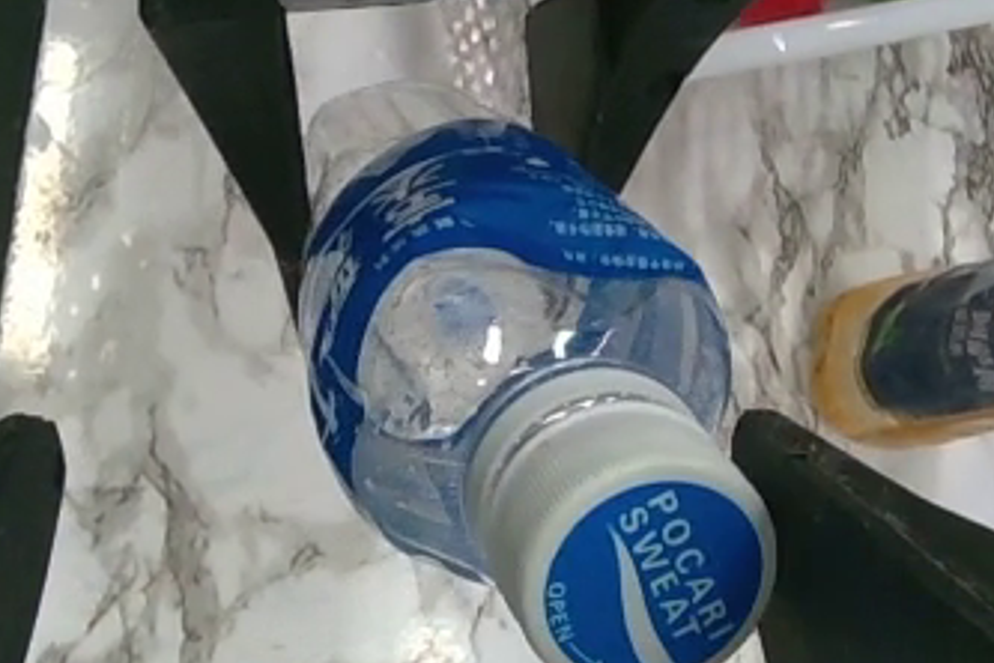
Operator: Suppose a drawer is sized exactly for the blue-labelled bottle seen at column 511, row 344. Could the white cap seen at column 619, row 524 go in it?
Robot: yes
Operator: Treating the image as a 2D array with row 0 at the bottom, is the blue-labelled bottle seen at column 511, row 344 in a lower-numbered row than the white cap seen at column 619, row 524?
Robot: no
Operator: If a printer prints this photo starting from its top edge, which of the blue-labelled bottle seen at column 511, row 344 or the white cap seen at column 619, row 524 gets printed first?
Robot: the blue-labelled bottle
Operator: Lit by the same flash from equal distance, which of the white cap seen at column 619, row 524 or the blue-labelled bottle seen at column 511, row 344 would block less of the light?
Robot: the white cap
